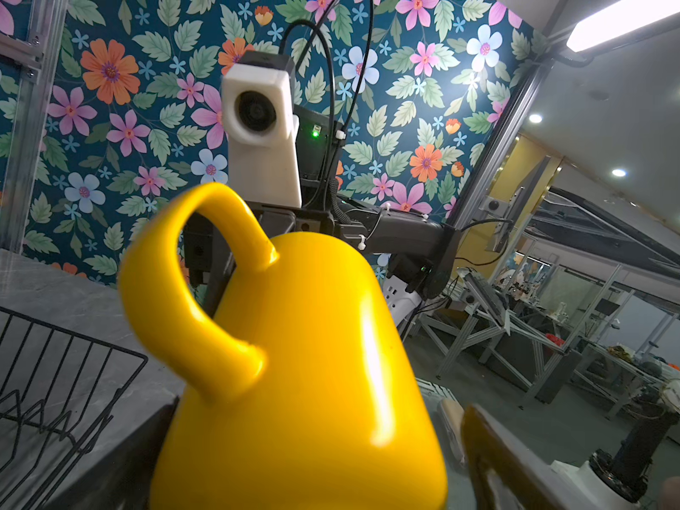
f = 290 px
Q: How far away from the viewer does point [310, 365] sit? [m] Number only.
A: 0.075
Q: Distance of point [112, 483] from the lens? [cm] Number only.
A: 5.9
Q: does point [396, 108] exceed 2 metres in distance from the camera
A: no
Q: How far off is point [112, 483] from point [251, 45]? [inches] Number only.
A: 29.8
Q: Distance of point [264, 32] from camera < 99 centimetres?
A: yes
